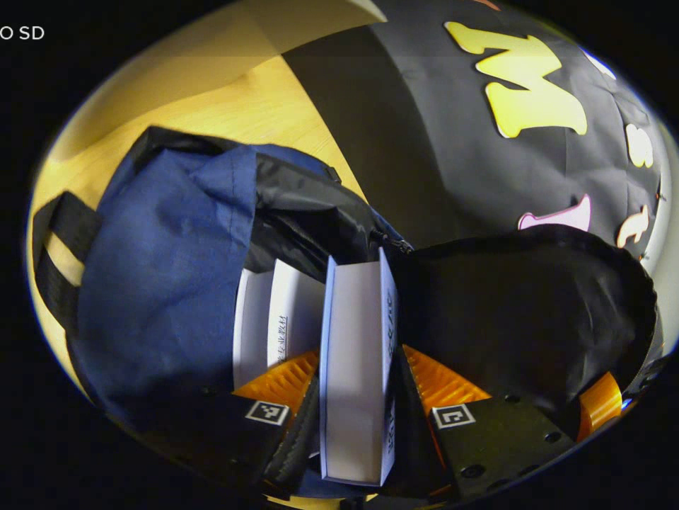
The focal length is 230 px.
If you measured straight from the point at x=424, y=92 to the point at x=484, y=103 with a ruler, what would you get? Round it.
12 cm
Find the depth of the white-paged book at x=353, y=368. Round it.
9 cm
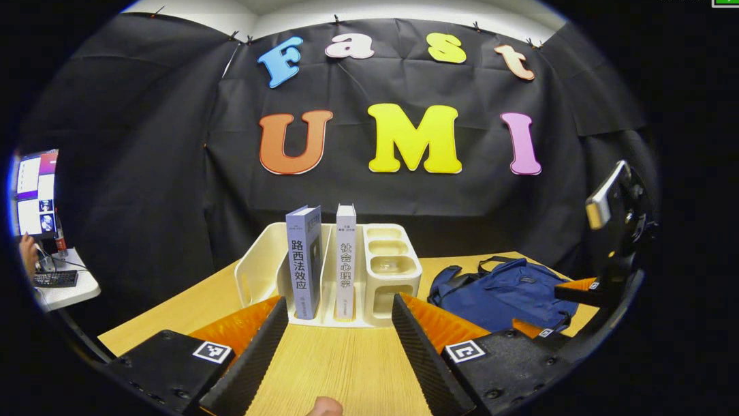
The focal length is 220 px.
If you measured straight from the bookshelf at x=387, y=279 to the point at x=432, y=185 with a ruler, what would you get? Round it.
50 cm
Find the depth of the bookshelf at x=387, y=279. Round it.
34 cm
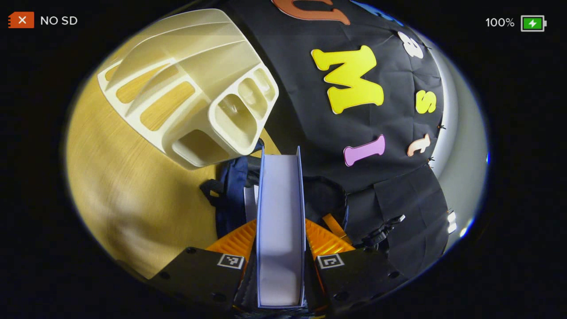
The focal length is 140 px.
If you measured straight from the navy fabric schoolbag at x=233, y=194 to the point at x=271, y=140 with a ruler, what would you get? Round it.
45 cm
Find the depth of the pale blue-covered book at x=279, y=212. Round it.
12 cm
